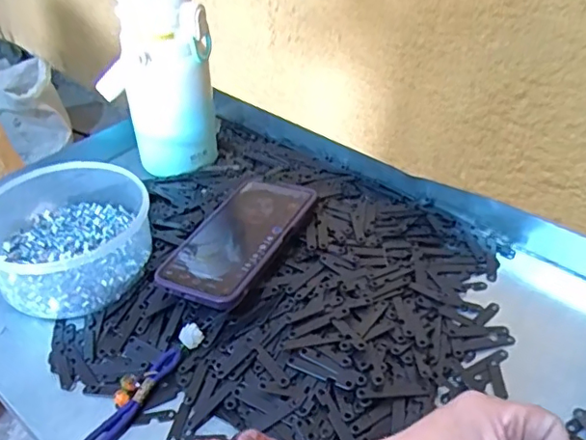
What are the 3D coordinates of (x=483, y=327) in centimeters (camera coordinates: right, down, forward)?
(15.2, 8.6, 46.6)

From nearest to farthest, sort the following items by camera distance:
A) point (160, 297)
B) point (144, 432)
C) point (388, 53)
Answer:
point (144, 432) → point (160, 297) → point (388, 53)

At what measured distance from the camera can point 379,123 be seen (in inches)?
62.35

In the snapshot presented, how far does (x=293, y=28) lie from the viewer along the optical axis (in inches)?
63.12

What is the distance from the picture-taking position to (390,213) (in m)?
0.559

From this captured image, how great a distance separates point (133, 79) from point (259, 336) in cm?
29.9

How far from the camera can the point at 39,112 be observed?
214.9 centimetres

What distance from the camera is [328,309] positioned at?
0.450 meters

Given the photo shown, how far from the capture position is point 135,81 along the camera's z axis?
57.4 centimetres

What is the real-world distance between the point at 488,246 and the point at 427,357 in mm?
153

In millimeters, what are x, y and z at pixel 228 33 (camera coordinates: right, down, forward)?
(-203, -588, 1815)

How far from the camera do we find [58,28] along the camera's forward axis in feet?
8.619

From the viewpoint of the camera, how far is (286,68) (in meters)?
1.704

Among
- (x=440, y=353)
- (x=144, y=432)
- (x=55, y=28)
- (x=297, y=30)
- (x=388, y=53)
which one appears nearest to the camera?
(x=144, y=432)

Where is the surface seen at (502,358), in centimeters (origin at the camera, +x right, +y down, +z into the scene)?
(15.9, 10.5, 44.4)

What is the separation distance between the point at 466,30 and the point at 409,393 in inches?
42.13

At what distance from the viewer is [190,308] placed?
46.9cm

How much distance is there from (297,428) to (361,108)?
130.7 centimetres

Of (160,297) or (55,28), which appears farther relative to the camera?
(55,28)

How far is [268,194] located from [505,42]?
0.869 m

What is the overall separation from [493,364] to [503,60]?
941 millimetres

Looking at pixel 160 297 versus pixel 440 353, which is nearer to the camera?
pixel 440 353
